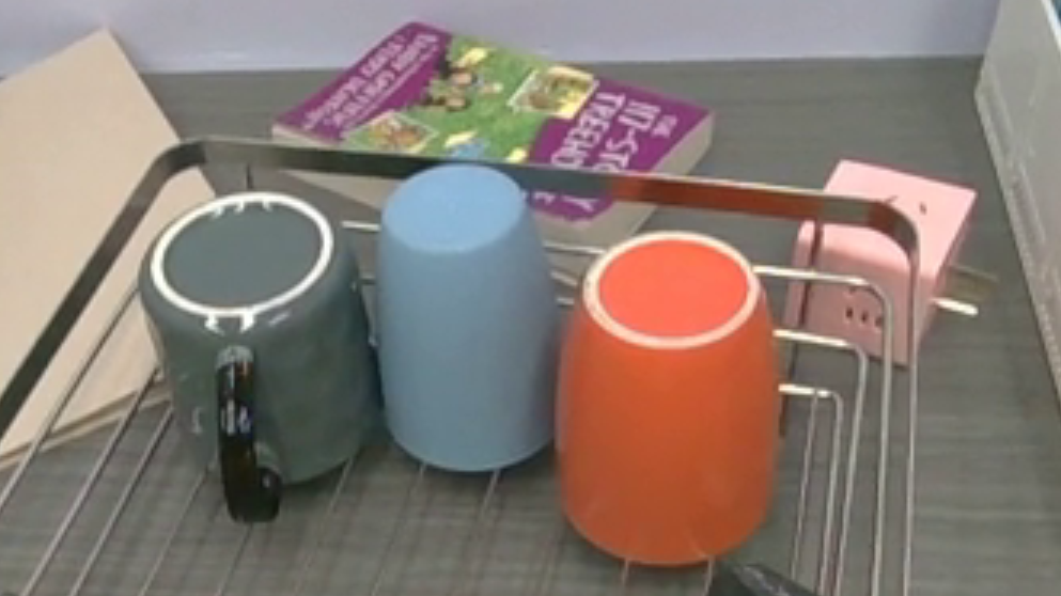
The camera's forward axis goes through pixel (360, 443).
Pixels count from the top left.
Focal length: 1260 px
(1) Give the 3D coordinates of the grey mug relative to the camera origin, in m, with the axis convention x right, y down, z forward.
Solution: (-0.041, -0.060, 0.468)
